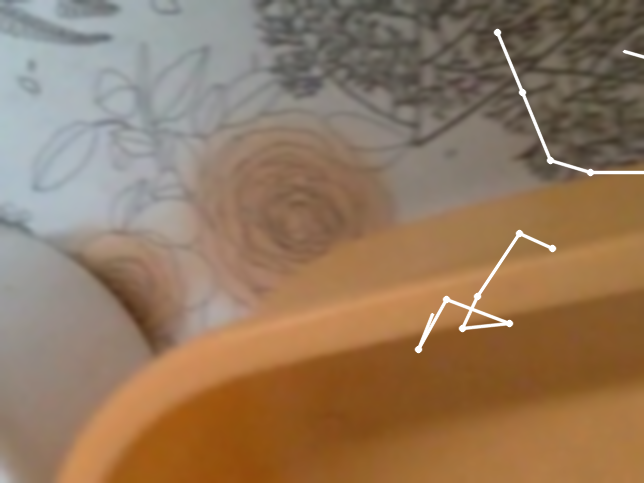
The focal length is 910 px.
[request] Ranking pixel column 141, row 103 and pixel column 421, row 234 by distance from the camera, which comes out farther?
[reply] Pixel column 141, row 103
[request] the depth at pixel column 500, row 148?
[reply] 15.8 centimetres
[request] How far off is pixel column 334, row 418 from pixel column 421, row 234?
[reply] 5.5 centimetres
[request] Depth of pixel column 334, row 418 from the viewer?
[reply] 18.2 centimetres
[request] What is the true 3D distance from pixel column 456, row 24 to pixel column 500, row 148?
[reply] 2.3 centimetres
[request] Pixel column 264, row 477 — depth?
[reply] 18.4 centimetres
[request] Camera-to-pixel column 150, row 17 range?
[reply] 16.7 centimetres
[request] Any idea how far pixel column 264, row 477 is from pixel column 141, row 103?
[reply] 7.8 centimetres
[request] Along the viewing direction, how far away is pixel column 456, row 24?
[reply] 15.3 centimetres
